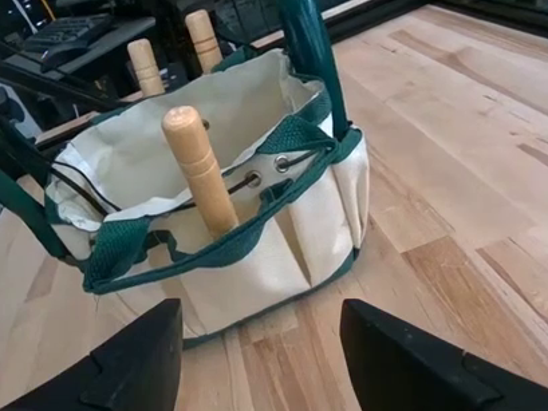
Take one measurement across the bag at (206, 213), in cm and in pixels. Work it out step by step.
Physical size ≈ 17.4 cm
Edge pixels: (151, 98), (256, 315)
Size in pixels = √((256 - 151)² + (315 - 98)²) = 241 px
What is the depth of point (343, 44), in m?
0.669
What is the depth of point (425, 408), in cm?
7.0
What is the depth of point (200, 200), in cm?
20.4
